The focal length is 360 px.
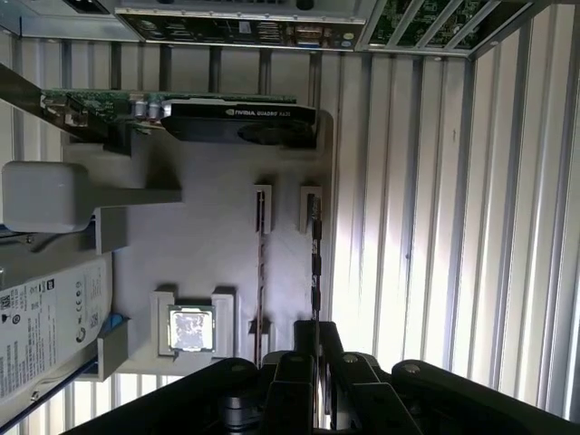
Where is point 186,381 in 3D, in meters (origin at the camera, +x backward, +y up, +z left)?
(-0.098, -0.044, 0.029)

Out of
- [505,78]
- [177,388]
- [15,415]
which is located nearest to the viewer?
[177,388]

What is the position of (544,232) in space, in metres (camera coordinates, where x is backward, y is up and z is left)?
(-0.283, -0.009, -0.203)

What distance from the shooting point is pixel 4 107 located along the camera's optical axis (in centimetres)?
28.1

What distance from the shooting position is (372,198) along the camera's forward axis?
280mm

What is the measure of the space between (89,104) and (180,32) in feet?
0.275

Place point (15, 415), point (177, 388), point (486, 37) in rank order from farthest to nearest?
point (486, 37)
point (15, 415)
point (177, 388)

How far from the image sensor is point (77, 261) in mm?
237

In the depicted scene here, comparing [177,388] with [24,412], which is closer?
[177,388]

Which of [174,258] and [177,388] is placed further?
[174,258]

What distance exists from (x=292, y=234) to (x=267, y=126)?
0.095m

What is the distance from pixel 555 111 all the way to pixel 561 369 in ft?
0.688

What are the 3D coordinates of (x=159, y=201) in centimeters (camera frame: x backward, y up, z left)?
(-23.5, 1.3, 8.6)

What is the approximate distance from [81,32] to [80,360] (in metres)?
0.241

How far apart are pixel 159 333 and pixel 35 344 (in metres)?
0.089

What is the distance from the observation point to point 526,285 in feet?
0.941

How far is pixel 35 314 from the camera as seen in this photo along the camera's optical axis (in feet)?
0.665

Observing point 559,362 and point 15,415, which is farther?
point 559,362

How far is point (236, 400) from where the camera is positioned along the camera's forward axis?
0.100m

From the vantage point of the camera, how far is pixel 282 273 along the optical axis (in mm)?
282

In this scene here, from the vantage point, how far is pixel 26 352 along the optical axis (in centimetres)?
19.7

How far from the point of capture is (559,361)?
0.292 m

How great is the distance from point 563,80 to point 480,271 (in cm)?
16.0
